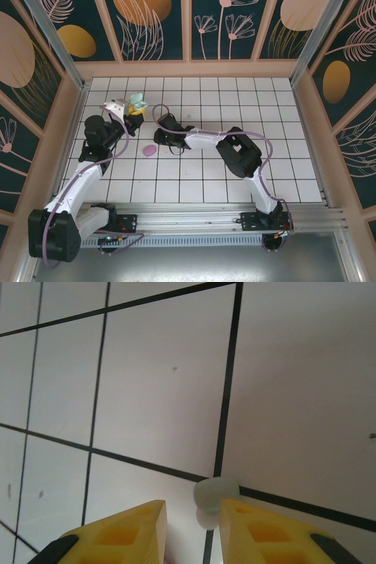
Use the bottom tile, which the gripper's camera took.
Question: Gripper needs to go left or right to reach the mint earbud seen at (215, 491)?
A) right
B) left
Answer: A)

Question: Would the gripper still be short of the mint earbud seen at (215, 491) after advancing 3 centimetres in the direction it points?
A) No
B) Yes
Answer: A)

